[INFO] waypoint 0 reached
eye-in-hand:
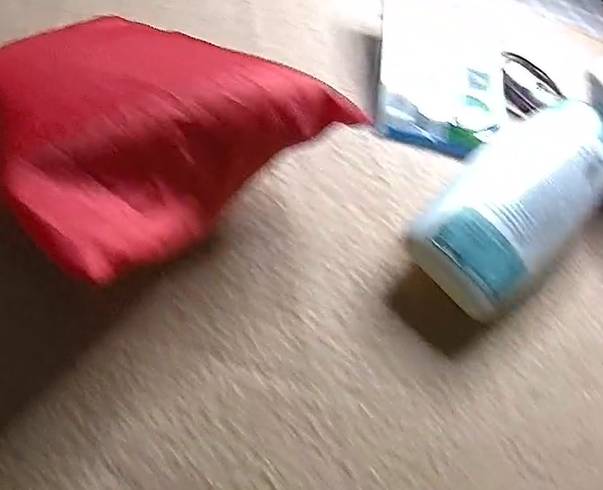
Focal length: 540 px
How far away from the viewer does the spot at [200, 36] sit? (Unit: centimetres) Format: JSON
{"value_cm": 23.8}
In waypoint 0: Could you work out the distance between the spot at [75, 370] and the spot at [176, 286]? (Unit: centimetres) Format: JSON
{"value_cm": 3.8}
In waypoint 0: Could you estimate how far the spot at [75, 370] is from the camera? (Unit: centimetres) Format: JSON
{"value_cm": 13.1}
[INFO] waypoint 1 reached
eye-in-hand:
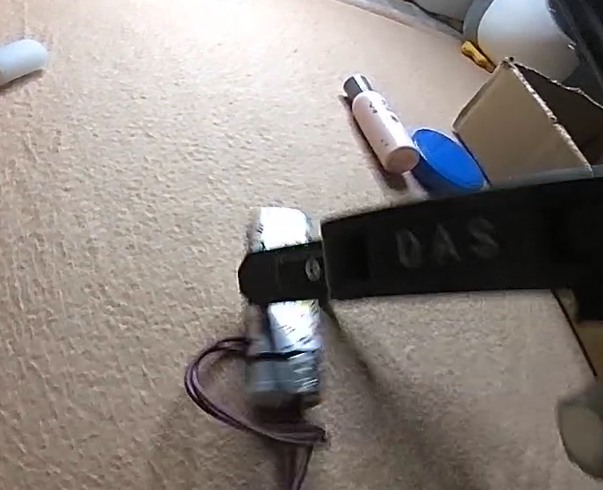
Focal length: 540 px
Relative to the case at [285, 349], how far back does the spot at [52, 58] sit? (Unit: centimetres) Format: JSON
{"value_cm": 7.2}
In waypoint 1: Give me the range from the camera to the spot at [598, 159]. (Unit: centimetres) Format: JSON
{"value_cm": 42.4}
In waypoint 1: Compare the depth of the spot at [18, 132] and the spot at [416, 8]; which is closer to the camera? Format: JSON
{"value": "spot at [18, 132]"}
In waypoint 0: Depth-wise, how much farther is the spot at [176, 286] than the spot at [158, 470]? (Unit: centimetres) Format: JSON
{"value_cm": 3.3}
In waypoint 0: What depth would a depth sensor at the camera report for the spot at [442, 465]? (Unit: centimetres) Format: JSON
{"value_cm": 13.4}
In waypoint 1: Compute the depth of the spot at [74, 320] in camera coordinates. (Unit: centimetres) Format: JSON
{"value_cm": 16.0}
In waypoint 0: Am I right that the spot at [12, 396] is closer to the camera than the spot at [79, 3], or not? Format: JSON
{"value": true}
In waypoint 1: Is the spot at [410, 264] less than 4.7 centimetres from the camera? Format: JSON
{"value": false}
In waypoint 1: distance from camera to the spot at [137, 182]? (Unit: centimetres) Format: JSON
{"value_cm": 21.0}
